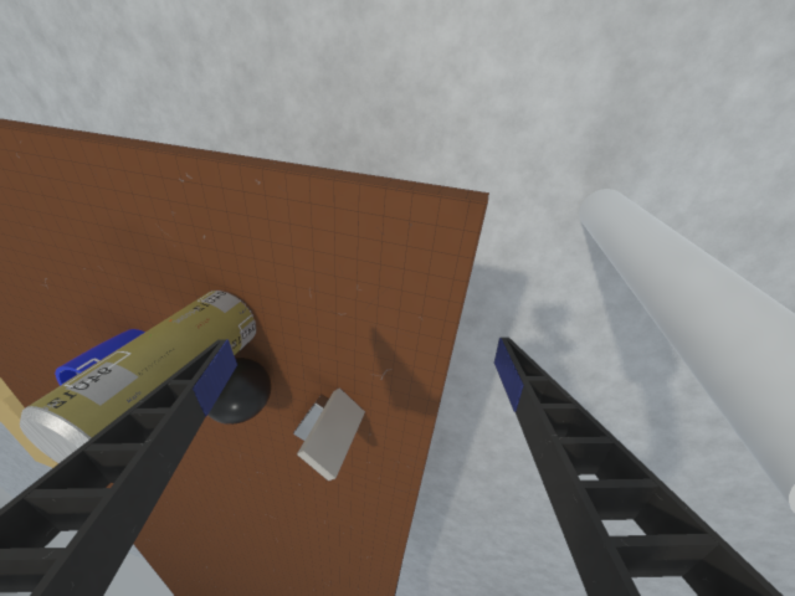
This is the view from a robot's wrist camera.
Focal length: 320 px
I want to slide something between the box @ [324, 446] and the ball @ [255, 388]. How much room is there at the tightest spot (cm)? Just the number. 5.2
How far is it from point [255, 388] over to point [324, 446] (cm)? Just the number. 7.8
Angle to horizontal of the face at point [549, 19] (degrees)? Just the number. 0
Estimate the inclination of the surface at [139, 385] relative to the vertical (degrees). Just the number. 0
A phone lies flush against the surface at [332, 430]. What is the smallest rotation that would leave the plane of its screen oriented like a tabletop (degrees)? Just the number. 90
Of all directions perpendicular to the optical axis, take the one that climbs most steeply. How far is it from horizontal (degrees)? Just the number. 34
